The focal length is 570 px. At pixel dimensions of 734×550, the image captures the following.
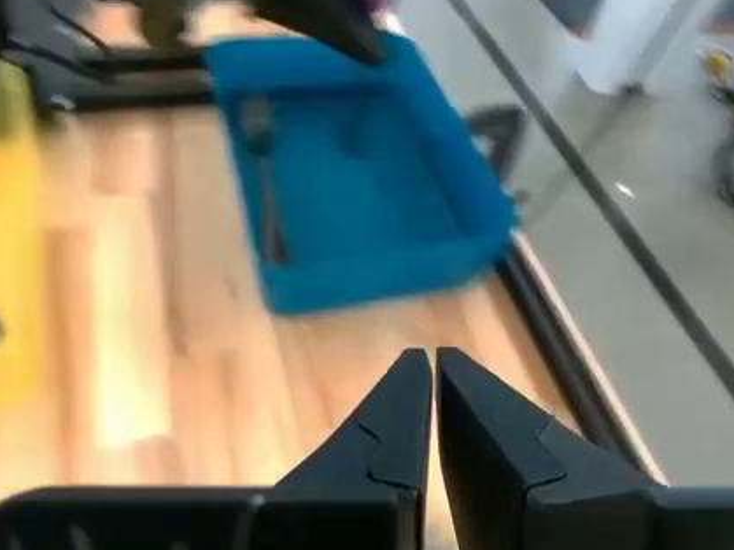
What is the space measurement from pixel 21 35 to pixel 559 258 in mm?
1464

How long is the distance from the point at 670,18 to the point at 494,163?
73.61 inches

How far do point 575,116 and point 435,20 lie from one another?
0.768 meters

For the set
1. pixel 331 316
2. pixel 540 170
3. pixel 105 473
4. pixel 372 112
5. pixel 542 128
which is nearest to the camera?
pixel 105 473

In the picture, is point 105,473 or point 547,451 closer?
point 547,451

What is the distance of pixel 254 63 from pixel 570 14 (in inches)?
102.12

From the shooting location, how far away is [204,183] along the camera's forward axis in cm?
46.8

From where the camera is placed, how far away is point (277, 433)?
0.349 metres

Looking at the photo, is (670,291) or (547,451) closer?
(547,451)

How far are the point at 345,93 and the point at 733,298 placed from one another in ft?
5.147

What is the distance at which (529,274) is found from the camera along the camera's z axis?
0.434 meters

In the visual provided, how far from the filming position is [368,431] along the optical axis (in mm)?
70

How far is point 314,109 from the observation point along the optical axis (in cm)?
54.4

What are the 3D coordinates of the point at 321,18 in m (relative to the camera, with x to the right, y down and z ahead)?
(-0.024, -0.138, 0.304)

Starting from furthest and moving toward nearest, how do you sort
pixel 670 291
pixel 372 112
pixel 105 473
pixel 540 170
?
pixel 540 170
pixel 670 291
pixel 372 112
pixel 105 473

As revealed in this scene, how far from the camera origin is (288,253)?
1.425ft

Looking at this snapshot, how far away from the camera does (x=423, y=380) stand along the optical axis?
8.7 centimetres

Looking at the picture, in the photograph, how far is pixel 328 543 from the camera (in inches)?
1.34

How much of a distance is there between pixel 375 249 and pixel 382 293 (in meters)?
0.052

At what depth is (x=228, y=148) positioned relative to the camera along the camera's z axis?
1.632ft

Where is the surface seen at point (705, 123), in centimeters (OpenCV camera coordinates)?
(135.0, -60.5, 221.1)

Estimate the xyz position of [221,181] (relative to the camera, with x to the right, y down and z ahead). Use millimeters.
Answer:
(-120, -78, 472)
